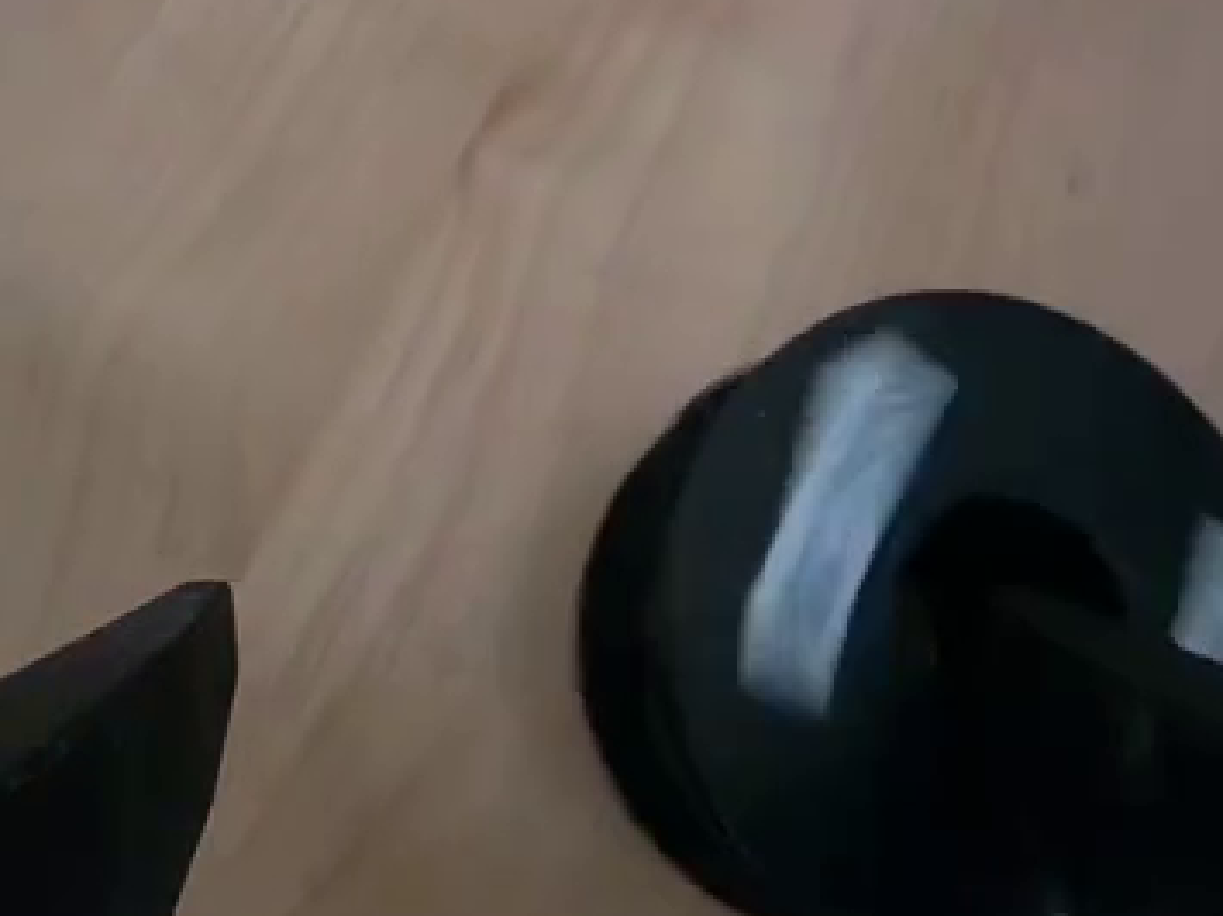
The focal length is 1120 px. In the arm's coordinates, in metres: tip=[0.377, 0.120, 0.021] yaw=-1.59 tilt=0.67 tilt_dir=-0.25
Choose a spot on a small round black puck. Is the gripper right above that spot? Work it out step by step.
Small round black puck: pixel (900, 638)
Spot straight below the gripper: (601, 636)
Offset right in the image ≈ 0.024 m
Offset up in the image ≈ -0.002 m
Image right, in the arm's axes = (cos(yaw), sin(yaw)) = (cos(-1.59), sin(-1.59)) = (-0.019, -1.000)
Image up, in the arm's axes = (-sin(yaw), cos(yaw)) = (1.000, -0.019)
Move = offset right * image right + offset up * image up = 0.024 * (-0.019, -1.000) + (-0.002) * (1.000, -0.019) = (-0.002, -0.024) m
Target = tip + move = (0.377, 0.120) + (-0.002, -0.024) = (0.375, 0.096) m
Distance to move = sqrt((-0.002)^2 + (-0.024)^2) = 0.024 m
Lined up (within 0.02 m)? 0.024 >= 0.02, so no
